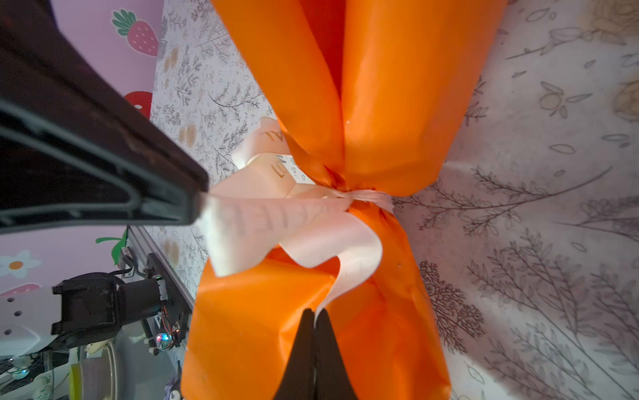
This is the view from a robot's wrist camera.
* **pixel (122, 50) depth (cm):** 51.5
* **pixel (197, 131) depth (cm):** 36.8
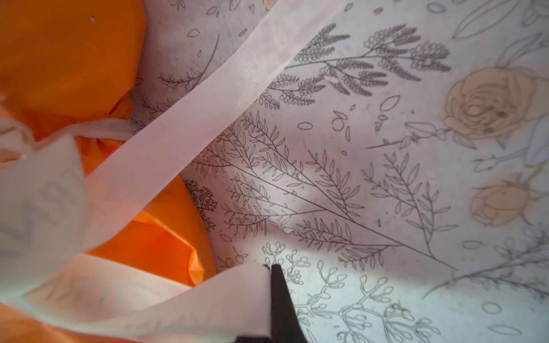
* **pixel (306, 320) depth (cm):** 12.5
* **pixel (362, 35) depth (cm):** 8.8
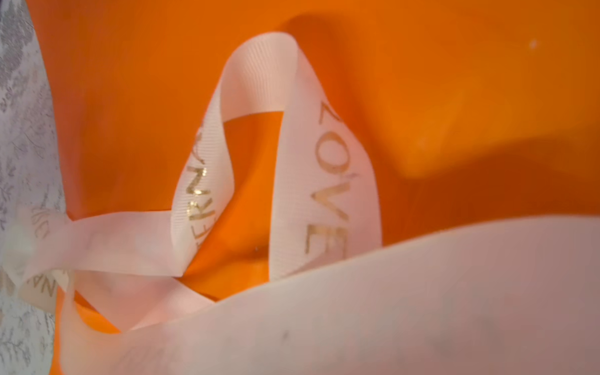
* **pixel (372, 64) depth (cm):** 8.4
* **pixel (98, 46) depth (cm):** 15.0
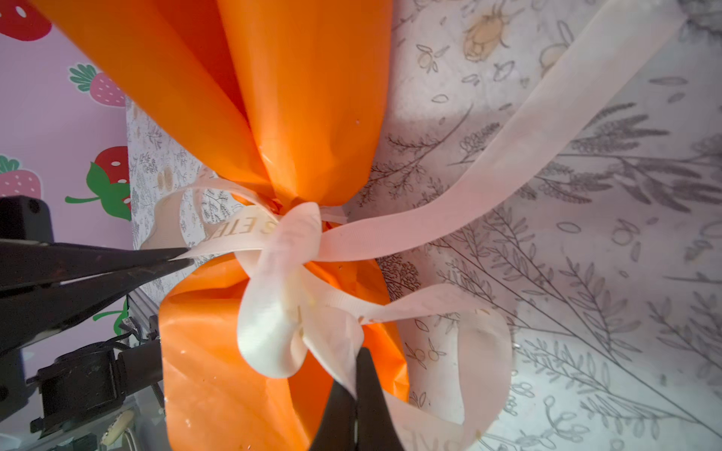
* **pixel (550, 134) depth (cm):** 11.1
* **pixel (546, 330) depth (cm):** 11.7
